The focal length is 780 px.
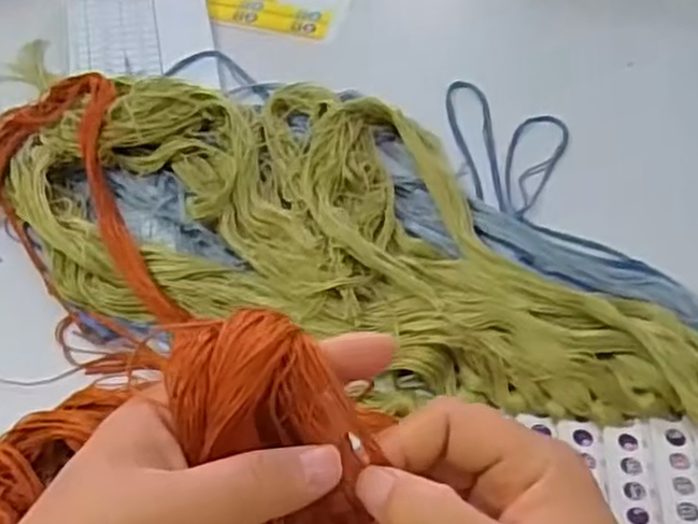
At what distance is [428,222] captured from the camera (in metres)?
0.514

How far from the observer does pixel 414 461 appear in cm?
25.7

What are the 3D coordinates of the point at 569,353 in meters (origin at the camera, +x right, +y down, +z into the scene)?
(0.124, 0.052, 0.439)

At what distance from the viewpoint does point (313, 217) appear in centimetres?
49.7

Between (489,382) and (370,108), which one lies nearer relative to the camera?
(489,382)

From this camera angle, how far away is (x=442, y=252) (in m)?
0.499

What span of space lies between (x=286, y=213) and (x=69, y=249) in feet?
0.448

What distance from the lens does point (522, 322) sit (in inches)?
17.79

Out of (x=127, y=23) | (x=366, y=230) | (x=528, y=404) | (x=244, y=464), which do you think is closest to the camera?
(x=244, y=464)

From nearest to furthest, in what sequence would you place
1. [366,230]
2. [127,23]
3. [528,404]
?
1. [528,404]
2. [366,230]
3. [127,23]

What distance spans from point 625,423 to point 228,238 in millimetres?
260

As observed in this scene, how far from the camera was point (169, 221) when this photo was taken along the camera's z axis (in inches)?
19.82

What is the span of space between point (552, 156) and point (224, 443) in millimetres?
384

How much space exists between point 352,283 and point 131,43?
28.5cm

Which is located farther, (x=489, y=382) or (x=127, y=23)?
(x=127, y=23)

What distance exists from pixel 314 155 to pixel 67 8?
0.874ft

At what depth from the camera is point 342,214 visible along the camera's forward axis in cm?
49.0

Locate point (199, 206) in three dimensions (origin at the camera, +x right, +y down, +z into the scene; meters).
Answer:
(-0.095, -0.036, 0.497)

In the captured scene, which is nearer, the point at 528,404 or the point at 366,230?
the point at 528,404

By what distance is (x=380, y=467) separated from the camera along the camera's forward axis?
0.817ft

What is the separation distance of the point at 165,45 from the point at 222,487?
459mm

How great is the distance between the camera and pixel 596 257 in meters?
0.501

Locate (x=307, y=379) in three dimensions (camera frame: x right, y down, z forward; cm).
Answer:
(-1.4, 3.8, 25.2)
